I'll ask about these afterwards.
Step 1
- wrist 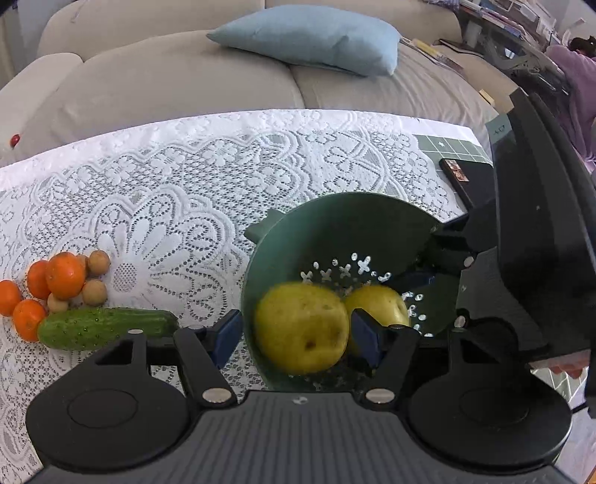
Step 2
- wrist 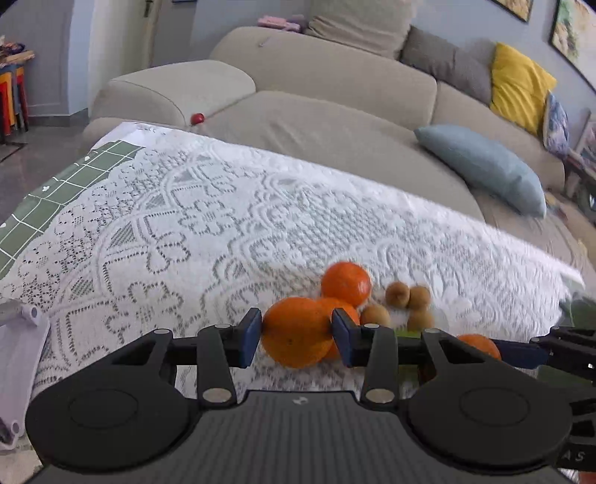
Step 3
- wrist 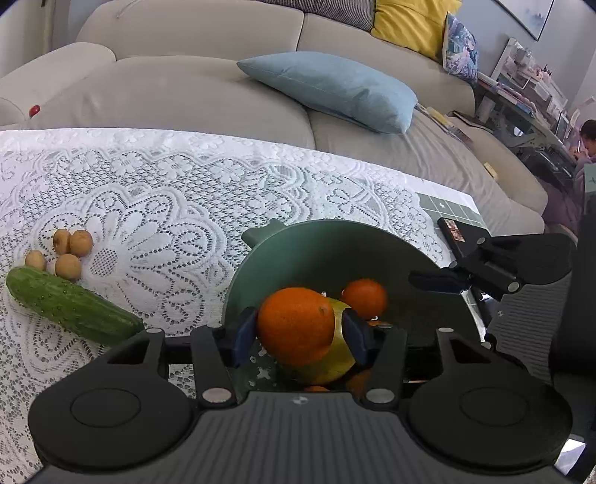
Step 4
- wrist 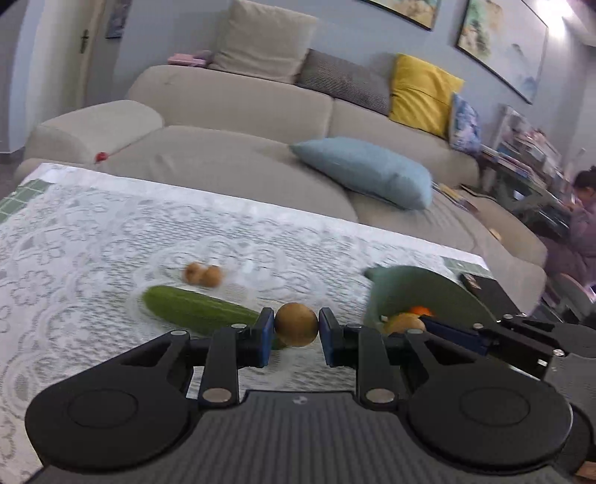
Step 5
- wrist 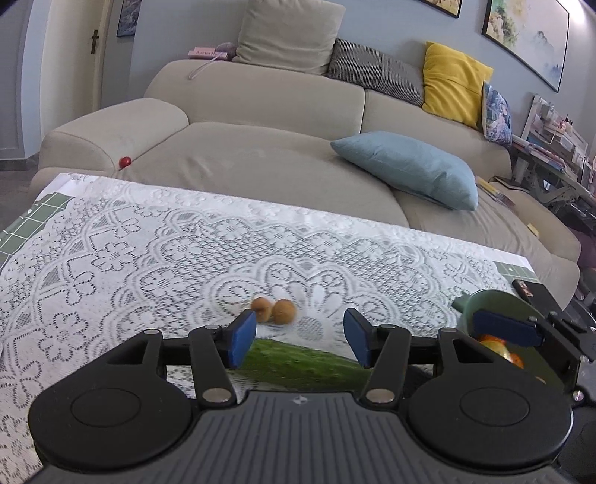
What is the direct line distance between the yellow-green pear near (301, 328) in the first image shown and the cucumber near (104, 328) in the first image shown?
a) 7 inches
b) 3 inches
a
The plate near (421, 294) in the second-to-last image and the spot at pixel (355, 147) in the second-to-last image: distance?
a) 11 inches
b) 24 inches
b
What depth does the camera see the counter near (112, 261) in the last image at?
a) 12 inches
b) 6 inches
a
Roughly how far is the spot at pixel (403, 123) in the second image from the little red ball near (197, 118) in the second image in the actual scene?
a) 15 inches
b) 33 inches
b
